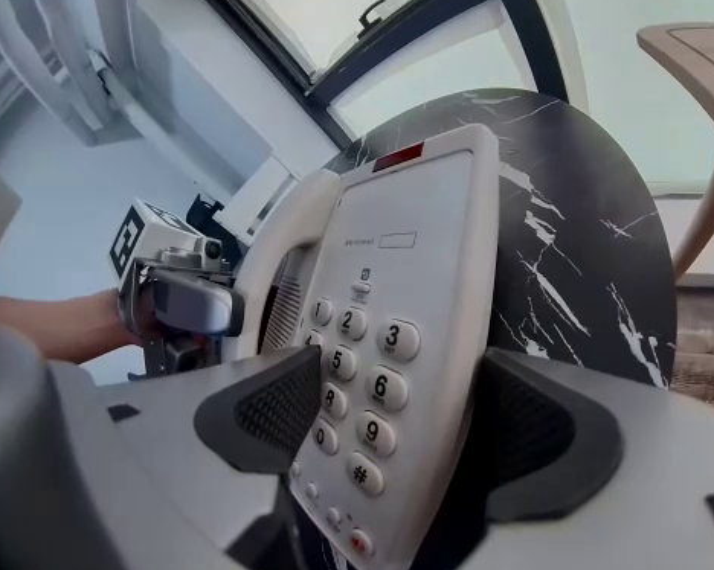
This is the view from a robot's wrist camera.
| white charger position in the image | white charger not visible |
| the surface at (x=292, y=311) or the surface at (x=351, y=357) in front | the surface at (x=351, y=357) |
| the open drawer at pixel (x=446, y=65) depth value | can't see any open drawer |
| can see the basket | no |
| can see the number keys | yes |
